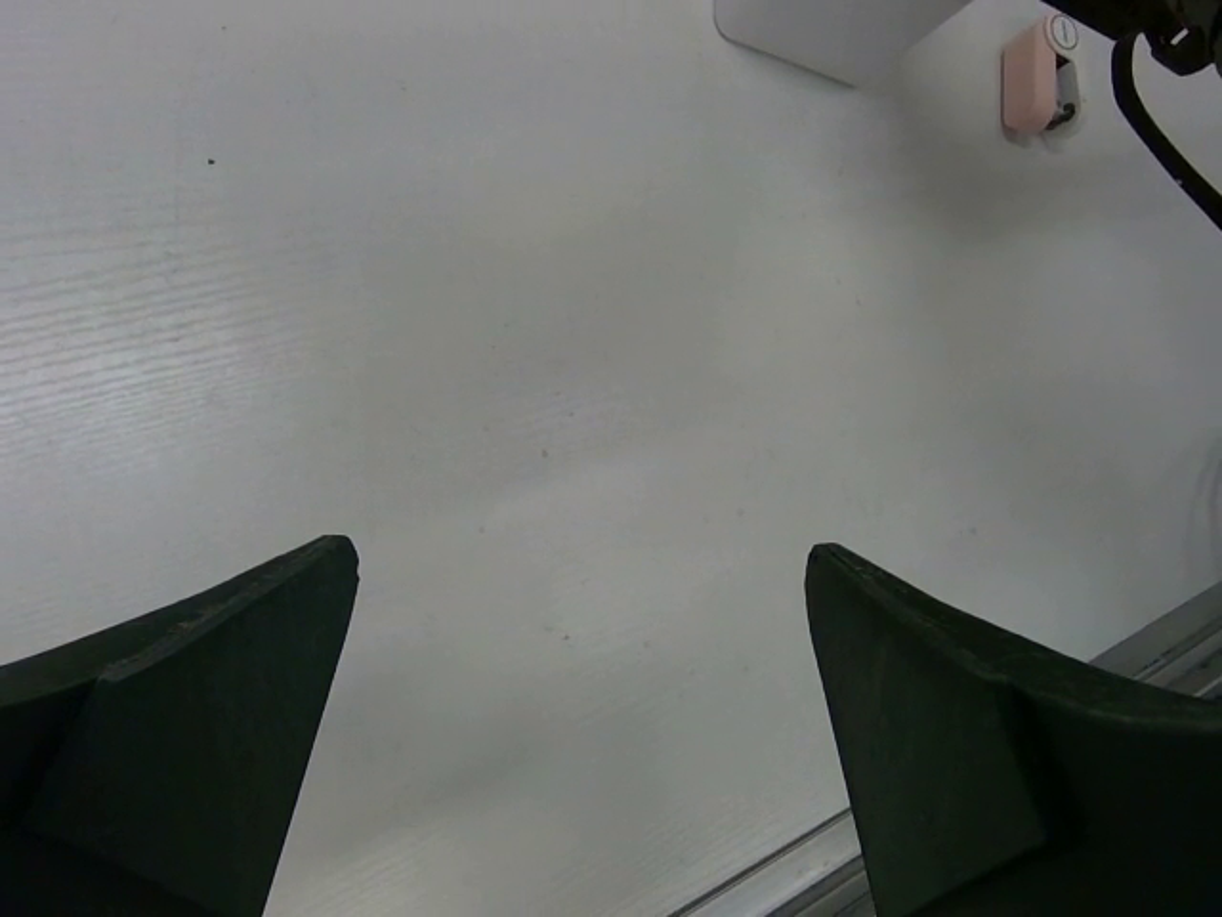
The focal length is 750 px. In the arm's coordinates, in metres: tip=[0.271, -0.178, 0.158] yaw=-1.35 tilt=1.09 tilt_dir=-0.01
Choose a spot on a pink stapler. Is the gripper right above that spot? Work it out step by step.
Pink stapler: at (1032, 86)
Spot straight below the gripper: (436, 571)
Offset right in the image: about 0.312 m
Offset up in the image: about 0.269 m
Image right, in the arm's axes = (cos(yaw), sin(yaw)) = (cos(-1.35), sin(-1.35)) = (0.219, -0.976)
Image up, in the arm's axes = (-sin(yaw), cos(yaw)) = (0.976, 0.219)
Move = offset right * image right + offset up * image up = 0.312 * (0.219, -0.976) + 0.269 * (0.976, 0.219) = (0.331, -0.246) m
Target = tip + move = (0.271, -0.178) + (0.331, -0.246) = (0.602, -0.424) m
Length of the move = sqrt(0.331^2 + (-0.246)^2) = 0.412 m
Lined up (within 0.02 m)? 0.412 >= 0.02, so no
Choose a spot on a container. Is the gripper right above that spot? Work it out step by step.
Container: at (833, 31)
Spot straight below the gripper: (436, 571)
Offset right in the image: about 0.166 m
Offset up in the image: about 0.250 m
Image right, in the arm's axes = (cos(yaw), sin(yaw)) = (cos(-1.35), sin(-1.35)) = (0.219, -0.976)
Image up, in the arm's axes = (-sin(yaw), cos(yaw)) = (0.976, 0.219)
Move = offset right * image right + offset up * image up = 0.166 * (0.219, -0.976) + 0.250 * (0.976, 0.219) = (0.280, -0.107) m
Target = tip + move = (0.271, -0.178) + (0.280, -0.107) = (0.551, -0.285) m
Length of the move = sqrt(0.280^2 + (-0.107)^2) = 0.300 m
Lined up (within 0.02 m)? 0.300 >= 0.02, so no
